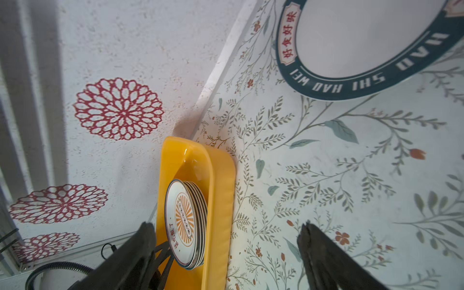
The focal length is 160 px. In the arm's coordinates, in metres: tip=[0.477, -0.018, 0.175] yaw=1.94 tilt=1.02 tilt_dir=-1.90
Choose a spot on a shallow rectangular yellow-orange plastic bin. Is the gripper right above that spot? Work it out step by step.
Shallow rectangular yellow-orange plastic bin: at (194, 162)
Where the gripper would land: (330, 195)
Gap right in the image ≈ -0.319 m
Gap up in the image ≈ 0.034 m
Image right, in the arm's axes = (cos(yaw), sin(yaw)) = (cos(1.94), sin(1.94)) = (-0.361, 0.933)
Image up, in the arm's axes = (-sin(yaw), cos(yaw)) = (-0.933, -0.361)
Move = gap right × image right + gap up × image up = -0.319 × (-0.361, 0.933) + 0.034 × (-0.933, -0.361) = (0.083, -0.310) m
Goal = tip + move = (0.477, -0.018) + (0.083, -0.310) = (0.560, -0.328) m
Distance to move = √(0.083² + (-0.310)²) = 0.321 m
Lined up (within 0.02 m)? 0.321 ≥ 0.02, so no
